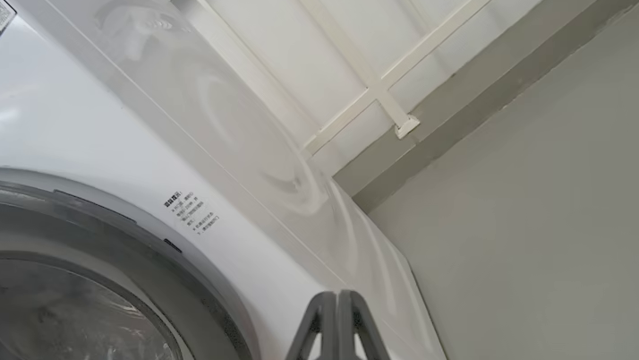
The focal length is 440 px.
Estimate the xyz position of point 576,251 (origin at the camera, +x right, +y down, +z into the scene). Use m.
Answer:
(0.419, 0.114, 0.705)

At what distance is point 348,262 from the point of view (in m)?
0.621

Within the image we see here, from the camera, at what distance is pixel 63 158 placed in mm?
416

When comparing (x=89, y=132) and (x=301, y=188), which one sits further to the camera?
(x=301, y=188)

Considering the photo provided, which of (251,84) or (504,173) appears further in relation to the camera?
(251,84)

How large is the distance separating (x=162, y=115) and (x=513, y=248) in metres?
0.659

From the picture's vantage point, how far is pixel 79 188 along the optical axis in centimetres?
42.2

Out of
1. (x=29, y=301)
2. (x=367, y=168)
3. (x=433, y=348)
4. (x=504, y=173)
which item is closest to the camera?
(x=29, y=301)

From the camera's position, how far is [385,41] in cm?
149.6

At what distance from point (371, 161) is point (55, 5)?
1.112 metres

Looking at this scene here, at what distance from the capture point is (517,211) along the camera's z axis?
88.9cm

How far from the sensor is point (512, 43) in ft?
4.467

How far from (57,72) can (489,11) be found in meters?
1.370

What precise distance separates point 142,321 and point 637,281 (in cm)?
66.8

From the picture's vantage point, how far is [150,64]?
52.0 centimetres

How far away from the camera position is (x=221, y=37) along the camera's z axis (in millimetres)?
1457

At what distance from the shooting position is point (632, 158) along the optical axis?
0.783 meters

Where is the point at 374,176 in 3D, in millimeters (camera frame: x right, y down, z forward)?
(161, -7, 1349)

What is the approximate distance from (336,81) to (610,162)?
0.877 metres

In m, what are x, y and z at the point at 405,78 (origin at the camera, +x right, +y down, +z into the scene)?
(0.278, -0.324, 1.530)

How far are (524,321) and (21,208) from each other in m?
0.675

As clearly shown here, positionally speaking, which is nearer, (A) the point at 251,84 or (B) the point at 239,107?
(B) the point at 239,107

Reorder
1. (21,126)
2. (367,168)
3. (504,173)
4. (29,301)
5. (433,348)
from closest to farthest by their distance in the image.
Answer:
(21,126)
(29,301)
(433,348)
(504,173)
(367,168)
